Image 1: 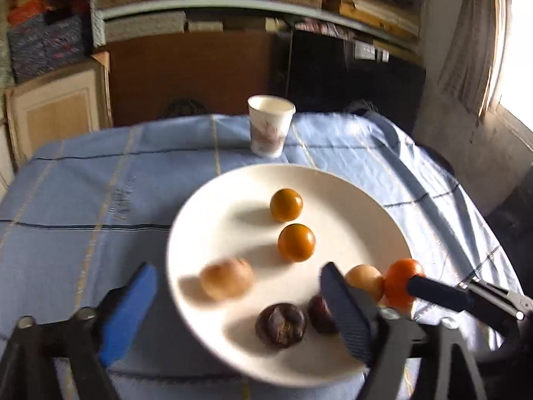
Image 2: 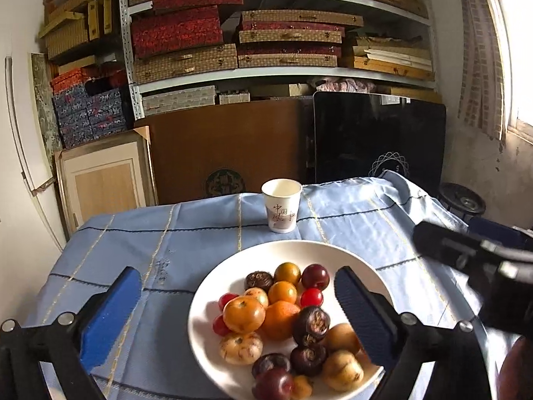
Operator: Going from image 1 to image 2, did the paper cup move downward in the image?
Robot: yes
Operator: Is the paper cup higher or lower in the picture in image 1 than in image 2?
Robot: higher
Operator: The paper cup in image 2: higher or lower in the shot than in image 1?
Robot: lower
